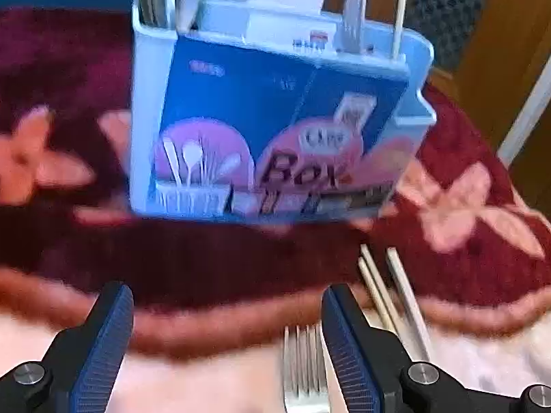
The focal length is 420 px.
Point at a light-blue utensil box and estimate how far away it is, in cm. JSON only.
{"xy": [253, 123], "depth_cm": 20.7}
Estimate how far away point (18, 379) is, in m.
0.072
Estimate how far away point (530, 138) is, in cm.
124.4
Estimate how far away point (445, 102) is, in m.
0.468
